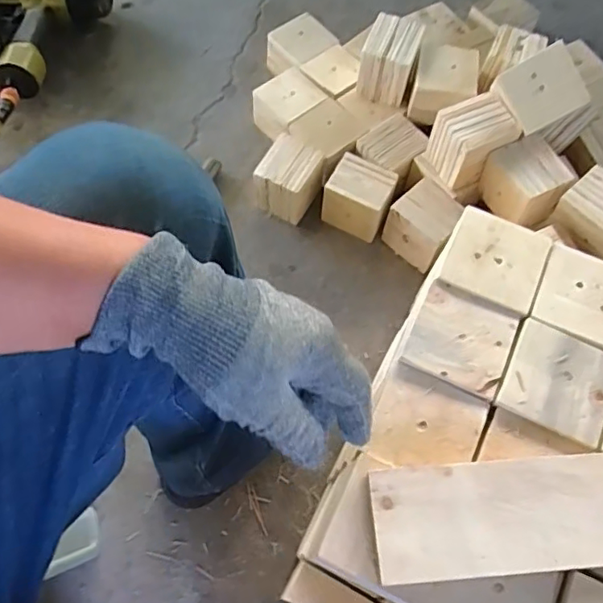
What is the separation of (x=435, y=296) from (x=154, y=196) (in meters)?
0.29

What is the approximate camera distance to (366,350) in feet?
2.71

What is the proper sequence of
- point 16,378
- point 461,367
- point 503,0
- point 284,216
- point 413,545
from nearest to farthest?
1. point 16,378
2. point 413,545
3. point 461,367
4. point 284,216
5. point 503,0

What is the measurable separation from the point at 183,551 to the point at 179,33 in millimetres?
918

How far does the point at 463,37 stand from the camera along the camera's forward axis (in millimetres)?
1053

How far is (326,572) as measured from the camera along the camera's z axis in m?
0.58

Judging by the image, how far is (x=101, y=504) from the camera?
0.73m

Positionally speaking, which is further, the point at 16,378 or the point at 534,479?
the point at 534,479

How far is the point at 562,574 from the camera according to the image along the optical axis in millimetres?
444

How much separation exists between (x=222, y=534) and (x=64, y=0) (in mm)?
931

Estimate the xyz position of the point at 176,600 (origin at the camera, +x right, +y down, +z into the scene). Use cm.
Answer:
(-15.1, 36.2, 69.2)

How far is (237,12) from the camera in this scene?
3.784 feet

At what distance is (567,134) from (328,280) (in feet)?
1.38

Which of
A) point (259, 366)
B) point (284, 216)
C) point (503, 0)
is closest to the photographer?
point (259, 366)

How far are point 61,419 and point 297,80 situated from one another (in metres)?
0.77

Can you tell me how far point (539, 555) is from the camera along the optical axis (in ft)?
1.44

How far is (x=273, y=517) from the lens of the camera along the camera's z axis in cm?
72.8

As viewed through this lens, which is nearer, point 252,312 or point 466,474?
point 252,312

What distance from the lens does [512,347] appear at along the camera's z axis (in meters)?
0.52

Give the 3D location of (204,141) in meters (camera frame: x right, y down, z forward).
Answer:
(-0.171, -0.281, 1.009)

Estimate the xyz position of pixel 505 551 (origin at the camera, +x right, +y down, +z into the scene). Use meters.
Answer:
(0.157, 0.191, 0.437)

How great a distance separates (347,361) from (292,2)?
1052 millimetres

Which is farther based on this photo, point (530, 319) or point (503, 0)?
point (503, 0)
